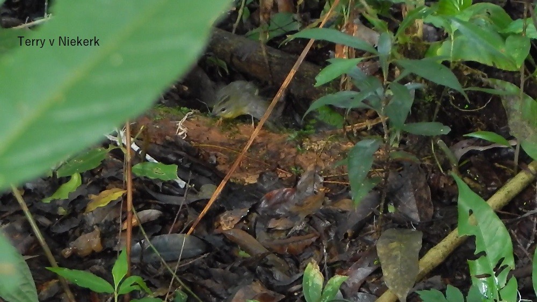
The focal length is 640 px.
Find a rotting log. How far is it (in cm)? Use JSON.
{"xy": [259, 69], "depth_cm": 124.6}
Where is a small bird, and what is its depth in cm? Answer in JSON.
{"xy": [241, 101], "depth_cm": 121.2}
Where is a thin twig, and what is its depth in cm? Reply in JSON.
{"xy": [41, 241], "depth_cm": 80.9}
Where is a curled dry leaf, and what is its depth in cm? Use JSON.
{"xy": [291, 244], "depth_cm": 93.2}
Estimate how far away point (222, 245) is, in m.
0.941
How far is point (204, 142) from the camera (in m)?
1.060
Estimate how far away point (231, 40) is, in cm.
125.5
